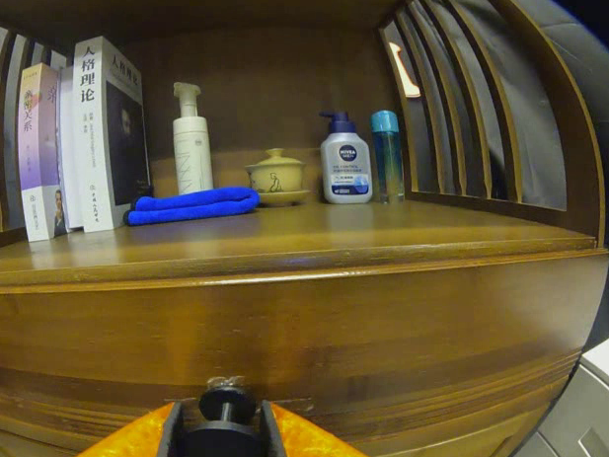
Where along the depth axis is the spot at pixel x=306, y=339, counting from the camera? 0.13 m.
Give me the difference in range between the spot at pixel x=361, y=76 and the spot at pixel x=111, y=445, the first being farther. 0.41 m.
Report the depth value at the spot at pixel x=69, y=329. 0.12 m.
Estimate how far from the lens the spot at pixel x=58, y=324 is. 0.12 m.
How far does the spot at pixel x=303, y=217 sit from the spot at pixel x=58, y=324? 0.21 m.
